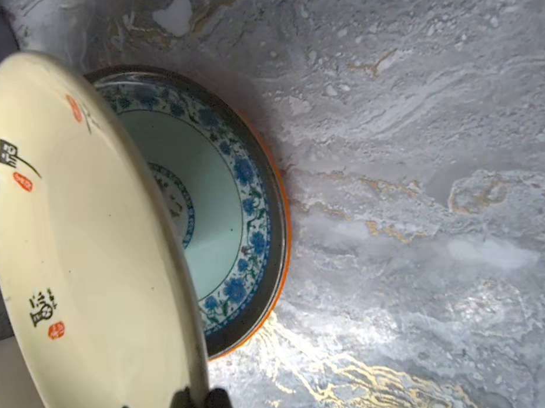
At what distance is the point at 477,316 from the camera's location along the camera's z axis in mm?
203

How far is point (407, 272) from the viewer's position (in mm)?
203

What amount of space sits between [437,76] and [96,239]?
15.5cm

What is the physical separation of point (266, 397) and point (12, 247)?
0.16 meters

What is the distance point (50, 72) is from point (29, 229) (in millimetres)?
86

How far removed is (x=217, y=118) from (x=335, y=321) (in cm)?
11.5

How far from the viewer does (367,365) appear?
0.22m

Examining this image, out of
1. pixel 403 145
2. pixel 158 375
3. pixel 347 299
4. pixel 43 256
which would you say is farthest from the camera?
pixel 347 299

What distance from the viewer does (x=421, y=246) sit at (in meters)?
0.20

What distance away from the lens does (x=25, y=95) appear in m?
0.12

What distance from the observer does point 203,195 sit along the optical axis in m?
0.20

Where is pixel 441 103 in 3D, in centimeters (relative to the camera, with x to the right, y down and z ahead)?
(6.9, -4.1, 18.3)

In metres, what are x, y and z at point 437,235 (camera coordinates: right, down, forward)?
(0.072, 0.013, 0.197)

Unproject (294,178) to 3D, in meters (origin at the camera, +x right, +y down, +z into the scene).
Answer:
(0.009, -0.012, 0.201)

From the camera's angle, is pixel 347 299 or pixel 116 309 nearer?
pixel 116 309

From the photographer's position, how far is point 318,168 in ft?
0.65

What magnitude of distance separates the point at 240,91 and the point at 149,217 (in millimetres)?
126

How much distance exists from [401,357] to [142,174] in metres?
0.18

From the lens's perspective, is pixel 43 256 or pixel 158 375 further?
pixel 43 256

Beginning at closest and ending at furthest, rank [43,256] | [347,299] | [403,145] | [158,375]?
[158,375], [43,256], [403,145], [347,299]

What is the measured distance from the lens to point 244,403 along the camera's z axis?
9.35 inches

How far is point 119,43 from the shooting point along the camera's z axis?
19.8 cm

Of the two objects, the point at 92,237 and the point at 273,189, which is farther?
the point at 273,189
